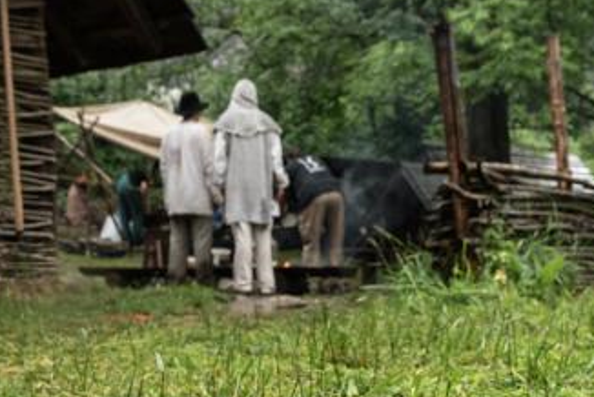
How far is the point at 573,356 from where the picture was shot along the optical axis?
336 cm

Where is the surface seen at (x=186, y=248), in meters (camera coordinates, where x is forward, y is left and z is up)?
(10.73, 1.21, -0.55)

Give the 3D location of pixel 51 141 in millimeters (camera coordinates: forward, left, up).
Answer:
(9513, 2391, 559)

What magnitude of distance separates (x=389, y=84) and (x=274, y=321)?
930 centimetres

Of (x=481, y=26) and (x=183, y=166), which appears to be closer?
(x=183, y=166)

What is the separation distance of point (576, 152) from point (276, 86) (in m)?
9.64

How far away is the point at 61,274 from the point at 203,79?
10301 mm

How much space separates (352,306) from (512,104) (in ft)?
40.5

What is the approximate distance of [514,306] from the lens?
5472mm

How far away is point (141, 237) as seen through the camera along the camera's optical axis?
1908 centimetres

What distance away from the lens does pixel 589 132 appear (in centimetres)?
2037

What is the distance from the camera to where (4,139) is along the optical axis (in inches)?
358

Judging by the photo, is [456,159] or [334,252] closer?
[456,159]

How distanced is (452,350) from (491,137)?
11.7 m

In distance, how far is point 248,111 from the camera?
992 centimetres

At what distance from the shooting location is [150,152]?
60.7 ft

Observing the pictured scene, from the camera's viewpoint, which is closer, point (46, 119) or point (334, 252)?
point (46, 119)

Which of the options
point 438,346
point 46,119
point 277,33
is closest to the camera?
point 438,346

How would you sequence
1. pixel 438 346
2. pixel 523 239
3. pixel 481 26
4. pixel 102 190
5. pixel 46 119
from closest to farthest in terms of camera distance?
pixel 438 346
pixel 523 239
pixel 46 119
pixel 481 26
pixel 102 190

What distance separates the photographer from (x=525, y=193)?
7.95 m

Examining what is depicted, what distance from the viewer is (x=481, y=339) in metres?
3.88

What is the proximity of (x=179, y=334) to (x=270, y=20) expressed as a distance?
11899mm

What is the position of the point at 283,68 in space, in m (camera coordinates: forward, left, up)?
(17.15, 0.24, 2.25)
